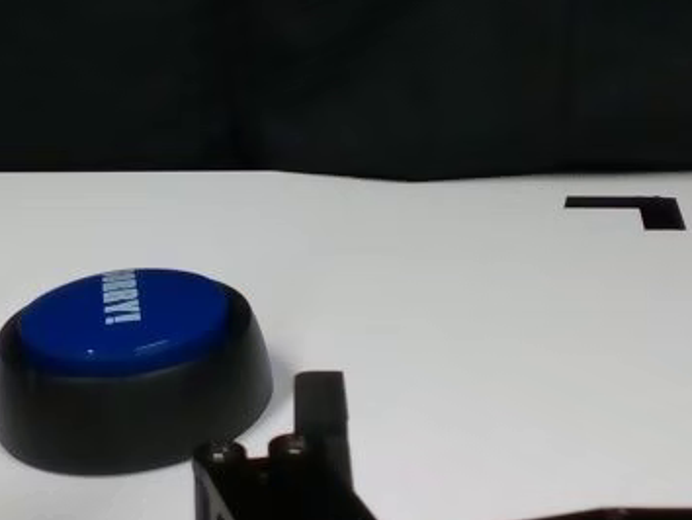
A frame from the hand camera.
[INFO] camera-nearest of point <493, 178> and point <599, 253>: Point <599, 253>
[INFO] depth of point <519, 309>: 43.2 centimeters
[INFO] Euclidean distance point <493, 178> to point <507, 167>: 0.9 centimeters
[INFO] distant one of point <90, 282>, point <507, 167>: Point <507, 167>
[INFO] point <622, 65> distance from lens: 53.8 centimeters
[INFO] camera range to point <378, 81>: 56.3 centimeters
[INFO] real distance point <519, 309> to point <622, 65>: 16.2 centimeters
